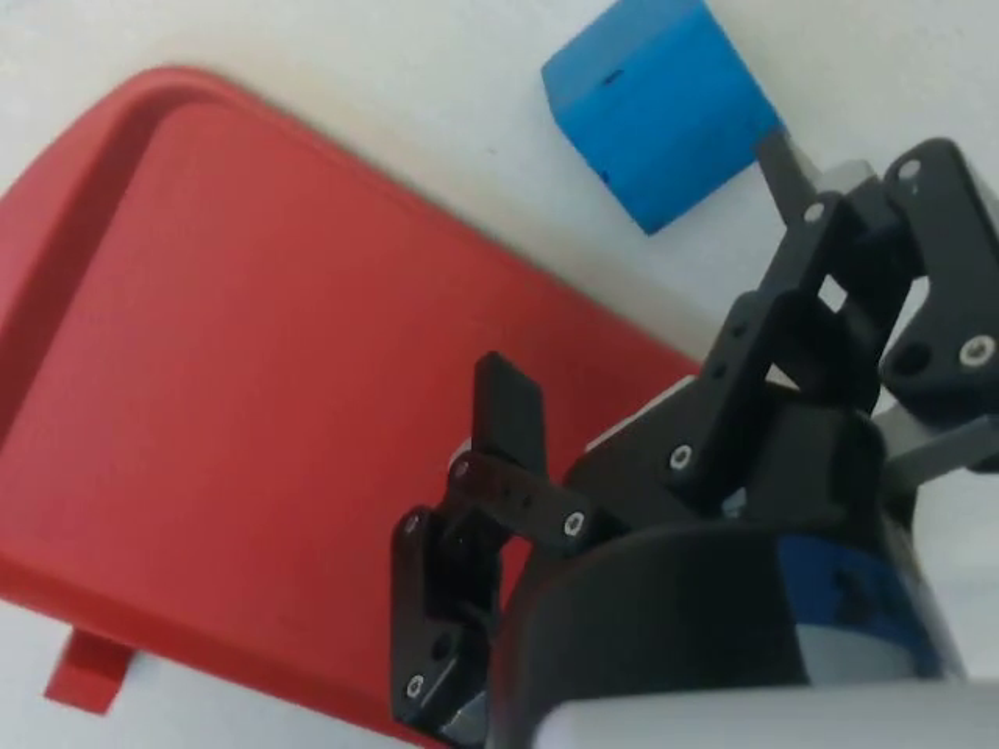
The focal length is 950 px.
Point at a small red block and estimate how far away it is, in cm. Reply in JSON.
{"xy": [88, 670], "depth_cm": 42.3}
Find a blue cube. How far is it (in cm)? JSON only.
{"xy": [664, 106], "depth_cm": 26.3}
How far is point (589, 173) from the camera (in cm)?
32.6
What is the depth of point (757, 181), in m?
0.331
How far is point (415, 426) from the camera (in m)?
0.386
